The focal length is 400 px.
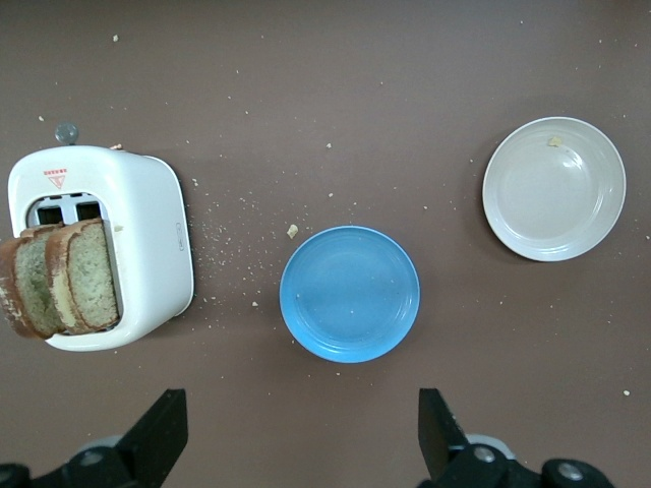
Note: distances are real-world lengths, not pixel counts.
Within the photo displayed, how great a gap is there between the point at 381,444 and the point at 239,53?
0.614 m

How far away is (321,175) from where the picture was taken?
56.2 cm

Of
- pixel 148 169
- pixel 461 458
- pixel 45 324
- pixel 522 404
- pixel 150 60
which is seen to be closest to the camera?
pixel 461 458

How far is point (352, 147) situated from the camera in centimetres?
55.7

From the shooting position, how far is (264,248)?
574 millimetres

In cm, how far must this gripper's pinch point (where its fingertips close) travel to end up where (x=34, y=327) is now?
33.6

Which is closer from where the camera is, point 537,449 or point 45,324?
point 45,324

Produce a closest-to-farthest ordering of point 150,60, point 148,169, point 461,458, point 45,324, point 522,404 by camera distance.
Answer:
point 461,458 < point 45,324 < point 148,169 < point 150,60 < point 522,404

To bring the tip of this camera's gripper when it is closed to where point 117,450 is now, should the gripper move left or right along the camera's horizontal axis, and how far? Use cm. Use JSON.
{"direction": "left", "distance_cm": 5.0}

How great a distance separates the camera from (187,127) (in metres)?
0.555

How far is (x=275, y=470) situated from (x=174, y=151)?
506mm

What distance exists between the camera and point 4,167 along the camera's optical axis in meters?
0.561

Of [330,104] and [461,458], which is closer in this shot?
[461,458]

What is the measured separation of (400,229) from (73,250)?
1.308 ft

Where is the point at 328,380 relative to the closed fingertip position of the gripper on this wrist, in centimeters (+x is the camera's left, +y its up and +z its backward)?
(-0.9, -13.8, -43.1)

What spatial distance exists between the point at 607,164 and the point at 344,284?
0.399 metres

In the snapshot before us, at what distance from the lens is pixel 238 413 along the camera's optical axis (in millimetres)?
602

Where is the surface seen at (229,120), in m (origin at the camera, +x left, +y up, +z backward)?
(0.140, 0.180, -0.554)

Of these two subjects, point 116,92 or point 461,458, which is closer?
point 461,458

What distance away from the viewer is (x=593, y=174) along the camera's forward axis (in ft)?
1.781

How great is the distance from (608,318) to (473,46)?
44.3cm

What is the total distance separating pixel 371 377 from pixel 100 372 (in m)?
0.414

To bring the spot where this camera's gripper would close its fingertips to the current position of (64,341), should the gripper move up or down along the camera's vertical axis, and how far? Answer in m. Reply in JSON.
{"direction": "down", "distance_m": 0.038}

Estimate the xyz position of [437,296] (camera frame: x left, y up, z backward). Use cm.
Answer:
(-16.0, -7.1, -57.9)

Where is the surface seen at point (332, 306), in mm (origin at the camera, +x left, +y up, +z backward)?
(-5, -85, -577)

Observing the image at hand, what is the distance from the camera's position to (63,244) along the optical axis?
1.171ft

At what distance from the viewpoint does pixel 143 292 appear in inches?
16.86
